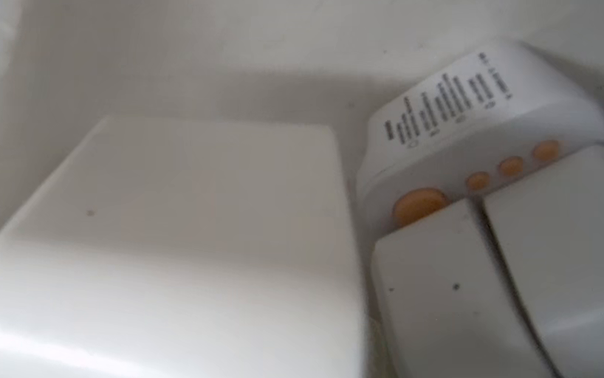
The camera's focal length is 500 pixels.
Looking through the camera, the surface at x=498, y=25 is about 0.129 metres away.
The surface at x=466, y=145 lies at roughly 0.120 metres from the camera.
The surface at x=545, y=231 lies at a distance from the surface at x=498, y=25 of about 0.044 metres.
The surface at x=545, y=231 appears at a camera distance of 0.113 metres.
